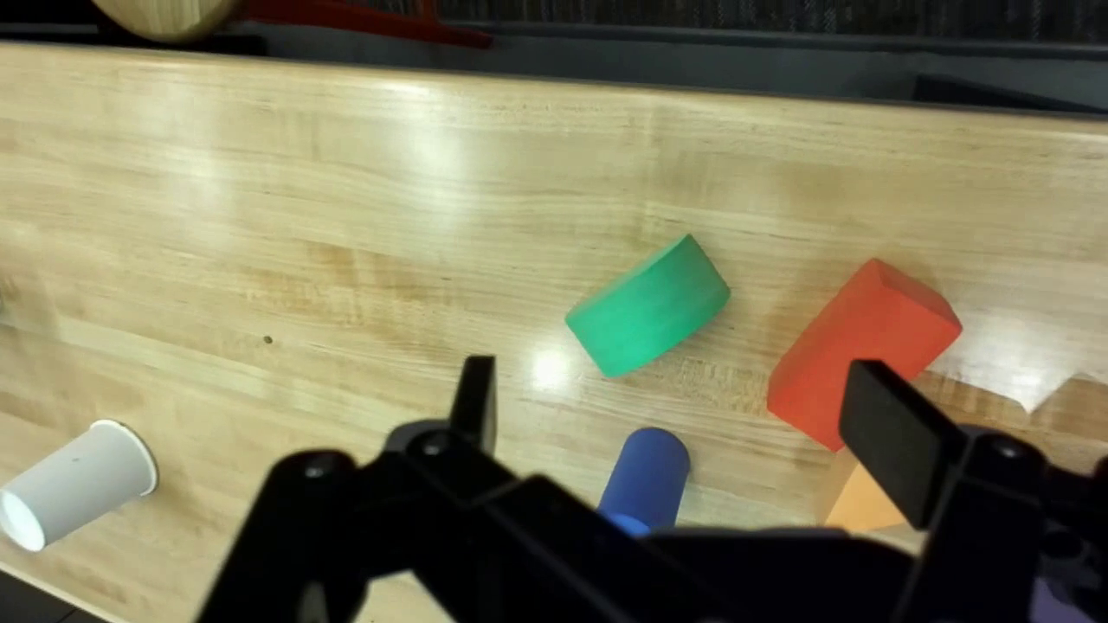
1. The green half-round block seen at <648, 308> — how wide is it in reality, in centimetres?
4.0 cm
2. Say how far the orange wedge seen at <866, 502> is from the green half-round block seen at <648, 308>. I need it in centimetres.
13.0 cm
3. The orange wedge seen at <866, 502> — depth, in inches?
11.2 in
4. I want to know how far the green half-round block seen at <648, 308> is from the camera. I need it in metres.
0.290 m
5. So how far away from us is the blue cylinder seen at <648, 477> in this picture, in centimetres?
31.8 cm
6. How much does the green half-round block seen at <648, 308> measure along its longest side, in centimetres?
7.5 cm
